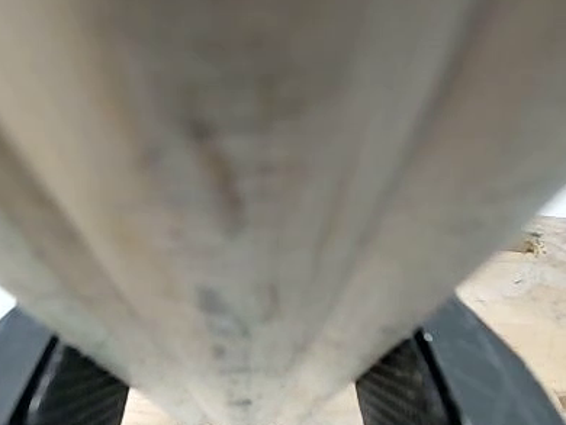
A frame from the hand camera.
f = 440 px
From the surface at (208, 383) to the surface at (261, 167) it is 4.7 cm.
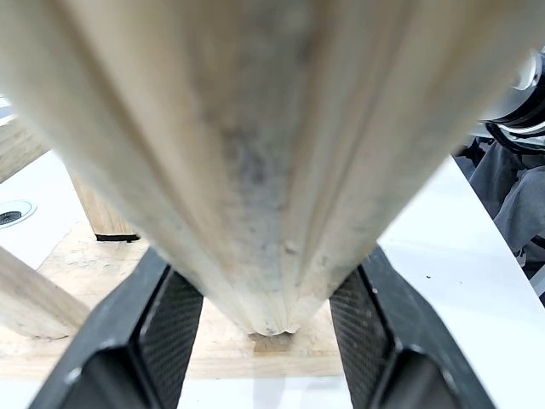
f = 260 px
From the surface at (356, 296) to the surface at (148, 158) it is 5.5 cm.
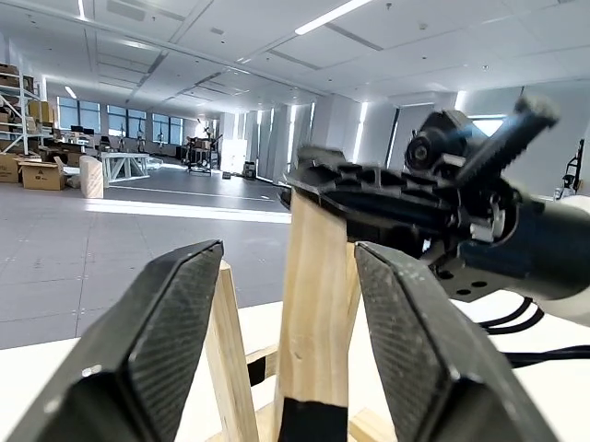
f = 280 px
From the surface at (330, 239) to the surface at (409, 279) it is 5.4 cm.
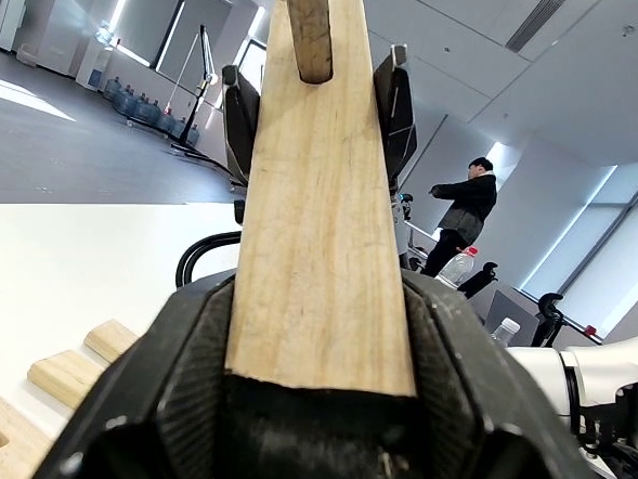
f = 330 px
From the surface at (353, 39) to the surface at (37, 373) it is 35.9 cm.
